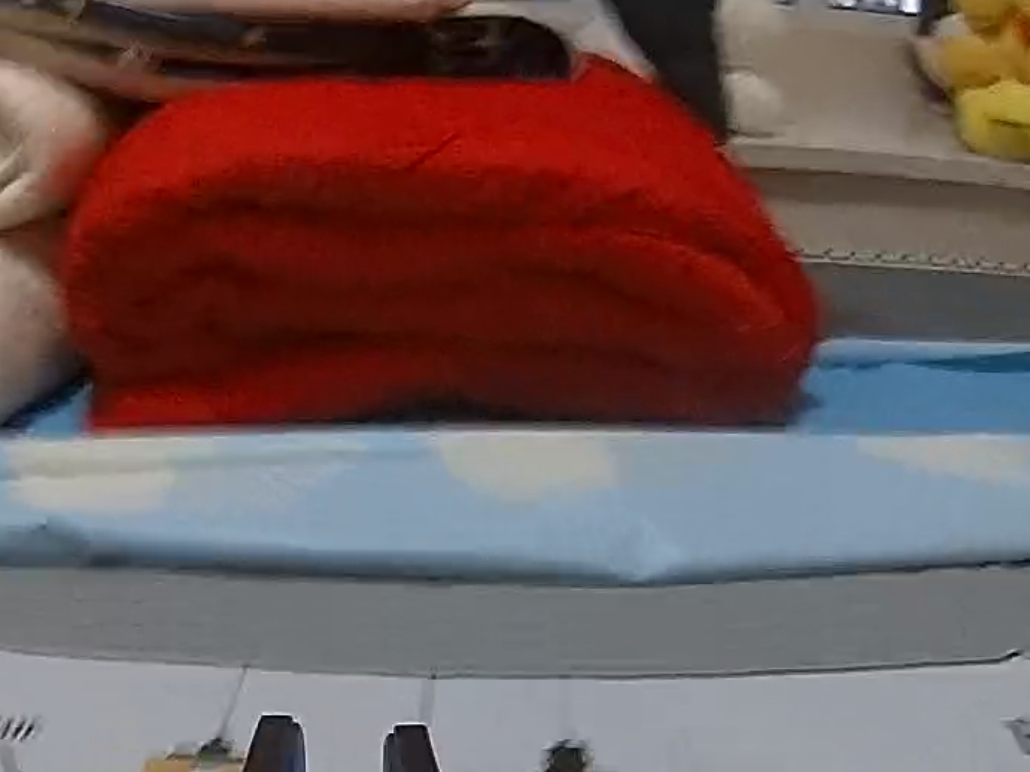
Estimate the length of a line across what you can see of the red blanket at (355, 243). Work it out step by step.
Actual size ≈ 53.0 cm
Opposite edges: (66, 246), (780, 241)
Size in pixels = √((780 − 66)² + (246 − 241)²) = 714 px
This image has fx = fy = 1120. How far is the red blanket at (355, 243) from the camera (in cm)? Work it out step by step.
Distance = focal length × actual size ÷ size in pixels = 1120 × 53.0 ÷ 714 = 83.1 cm
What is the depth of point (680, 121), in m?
0.85
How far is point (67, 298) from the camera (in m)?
0.83
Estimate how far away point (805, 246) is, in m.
1.21
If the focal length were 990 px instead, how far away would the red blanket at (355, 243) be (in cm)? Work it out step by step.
Distance = focal length × actual size ÷ size in pixels = 990 × 53.0 ÷ 714 = 73.5 cm
